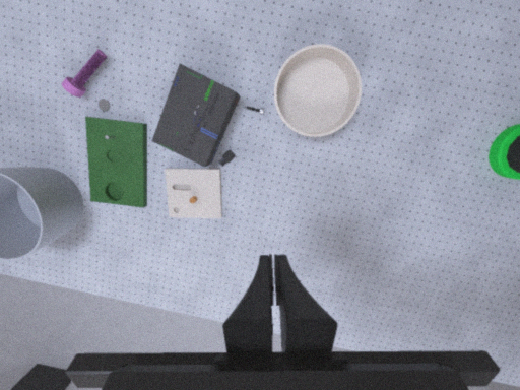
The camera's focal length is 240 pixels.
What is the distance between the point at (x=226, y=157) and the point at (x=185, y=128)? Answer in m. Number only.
0.08

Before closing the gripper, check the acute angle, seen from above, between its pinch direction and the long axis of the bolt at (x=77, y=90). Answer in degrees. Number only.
40

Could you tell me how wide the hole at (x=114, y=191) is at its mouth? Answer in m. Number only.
0.04

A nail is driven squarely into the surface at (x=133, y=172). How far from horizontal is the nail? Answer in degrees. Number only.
90

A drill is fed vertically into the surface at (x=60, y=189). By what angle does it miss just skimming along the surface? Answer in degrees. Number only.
7

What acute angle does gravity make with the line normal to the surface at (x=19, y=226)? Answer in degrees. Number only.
82

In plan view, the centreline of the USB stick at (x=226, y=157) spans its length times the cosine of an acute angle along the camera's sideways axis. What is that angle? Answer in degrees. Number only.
43

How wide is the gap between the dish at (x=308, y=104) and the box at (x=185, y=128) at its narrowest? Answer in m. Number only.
0.06

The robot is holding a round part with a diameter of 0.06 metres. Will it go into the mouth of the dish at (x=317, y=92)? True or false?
True.

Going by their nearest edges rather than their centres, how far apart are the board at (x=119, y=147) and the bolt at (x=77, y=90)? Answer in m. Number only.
0.03

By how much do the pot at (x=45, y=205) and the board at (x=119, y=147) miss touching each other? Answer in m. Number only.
0.02

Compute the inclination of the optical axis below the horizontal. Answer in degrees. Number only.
76

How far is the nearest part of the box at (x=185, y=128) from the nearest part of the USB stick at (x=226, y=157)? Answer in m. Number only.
0.01

